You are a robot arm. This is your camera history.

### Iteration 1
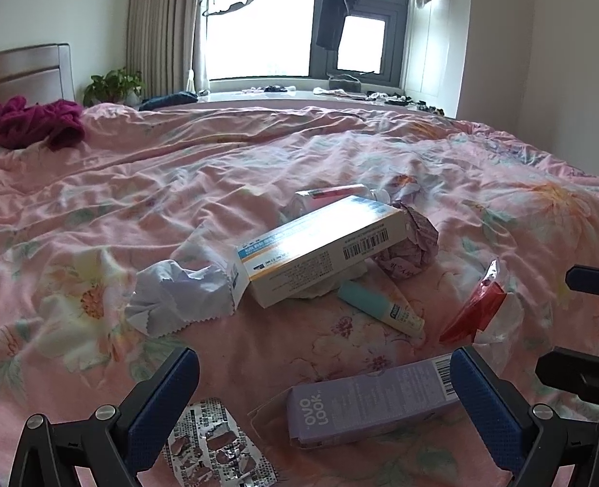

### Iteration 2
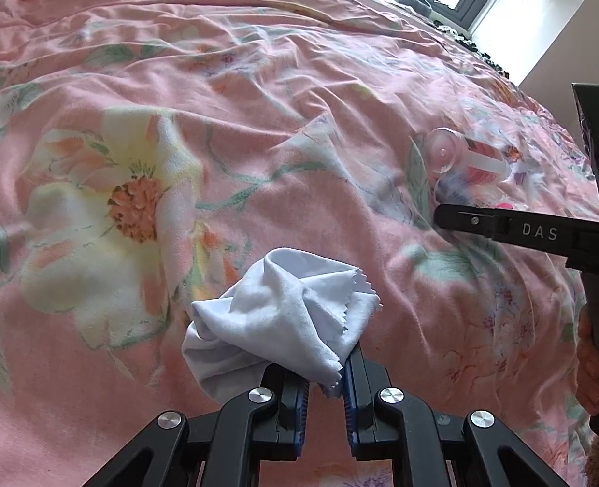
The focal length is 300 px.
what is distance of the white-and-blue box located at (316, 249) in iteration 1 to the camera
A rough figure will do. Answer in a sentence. The depth of the white-and-blue box located at (316, 249) in iteration 1 is 20 cm.
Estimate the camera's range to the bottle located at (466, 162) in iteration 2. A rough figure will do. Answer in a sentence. The distance between the lens and the bottle located at (466, 162) in iteration 2 is 21 cm.
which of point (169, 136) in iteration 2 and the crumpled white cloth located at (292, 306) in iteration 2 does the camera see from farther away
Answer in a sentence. Of point (169, 136) in iteration 2 and the crumpled white cloth located at (292, 306) in iteration 2, the one farther from the camera is point (169, 136) in iteration 2.
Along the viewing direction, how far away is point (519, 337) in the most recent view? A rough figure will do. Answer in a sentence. Seen from the camera, point (519, 337) in the most recent view lies at a depth of 17 cm.
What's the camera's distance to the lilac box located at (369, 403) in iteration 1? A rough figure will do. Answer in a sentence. From the lens, the lilac box located at (369, 403) in iteration 1 is about 16 cm away.
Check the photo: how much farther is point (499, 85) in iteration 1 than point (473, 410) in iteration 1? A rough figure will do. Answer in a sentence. Point (499, 85) in iteration 1 sits deeper in the scene than point (473, 410) in iteration 1, by 119 cm.
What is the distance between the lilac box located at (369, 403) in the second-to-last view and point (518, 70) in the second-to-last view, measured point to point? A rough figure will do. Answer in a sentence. The 3D distance between the lilac box located at (369, 403) in the second-to-last view and point (518, 70) in the second-to-last view comes to 199 cm.
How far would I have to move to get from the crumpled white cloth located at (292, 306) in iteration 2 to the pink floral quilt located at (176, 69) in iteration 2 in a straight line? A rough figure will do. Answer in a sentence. The crumpled white cloth located at (292, 306) in iteration 2 and the pink floral quilt located at (176, 69) in iteration 2 are 23 cm apart.
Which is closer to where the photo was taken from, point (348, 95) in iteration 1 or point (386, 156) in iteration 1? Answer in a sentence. The nearer to the camera, of point (348, 95) in iteration 1 and point (386, 156) in iteration 1, is point (386, 156) in iteration 1.
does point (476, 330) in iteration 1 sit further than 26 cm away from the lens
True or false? False.
